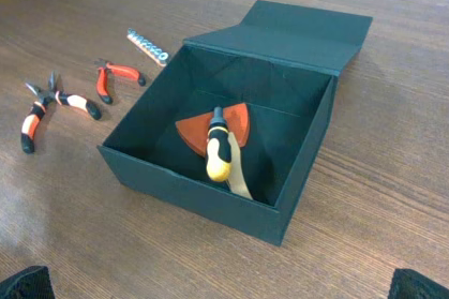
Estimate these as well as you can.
Where do I need to move, side to side and up and down, to be pointing at the dark green container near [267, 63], in millimeters? Just the number. Positive means right and down. Answer: 54, -2
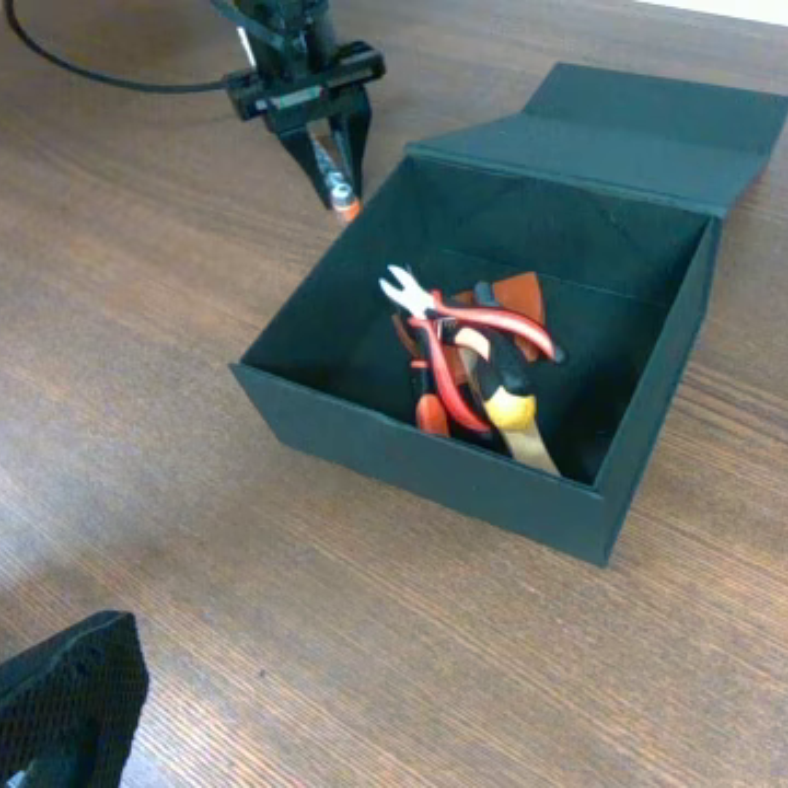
Where do I need to move, side to side and up and down, to be pointing at the dark green container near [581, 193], in millimeters? Just the number. Count right and down as positive. Answer: 54, -5
